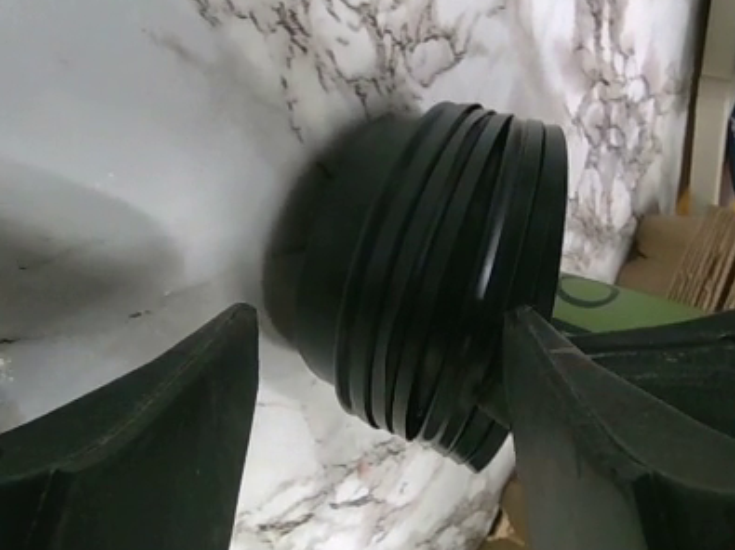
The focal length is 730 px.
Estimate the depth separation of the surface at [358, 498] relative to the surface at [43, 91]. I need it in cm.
16.3
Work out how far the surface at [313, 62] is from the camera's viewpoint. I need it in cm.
17.0
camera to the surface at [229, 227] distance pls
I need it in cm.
16.8
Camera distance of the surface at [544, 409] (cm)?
10.6
